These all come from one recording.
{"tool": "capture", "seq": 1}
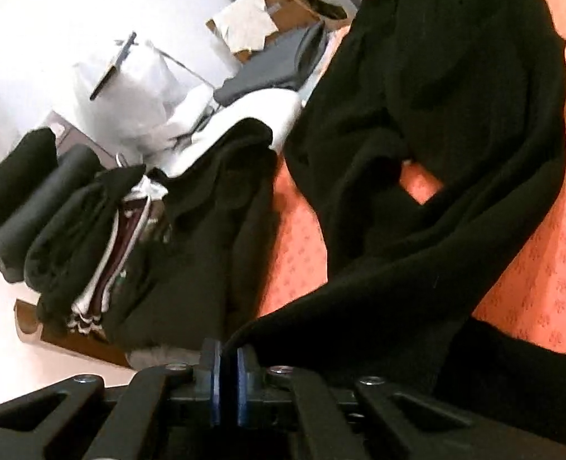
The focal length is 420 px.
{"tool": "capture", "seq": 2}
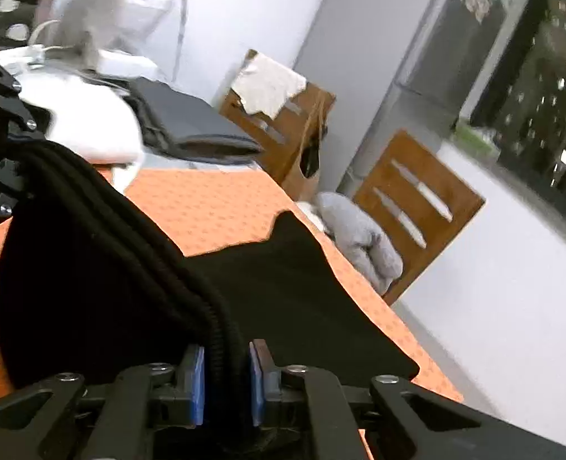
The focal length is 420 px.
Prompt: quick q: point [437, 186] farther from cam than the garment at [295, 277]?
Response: yep

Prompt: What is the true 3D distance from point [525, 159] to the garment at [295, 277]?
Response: 1553 mm

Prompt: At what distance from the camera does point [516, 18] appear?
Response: 1479 mm

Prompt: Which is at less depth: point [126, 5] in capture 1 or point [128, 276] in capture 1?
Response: point [128, 276] in capture 1

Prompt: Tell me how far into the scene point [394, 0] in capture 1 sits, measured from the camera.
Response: 718 mm

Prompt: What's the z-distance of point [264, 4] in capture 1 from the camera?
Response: 1367 mm

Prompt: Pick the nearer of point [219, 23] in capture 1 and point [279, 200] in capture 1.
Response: point [279, 200] in capture 1

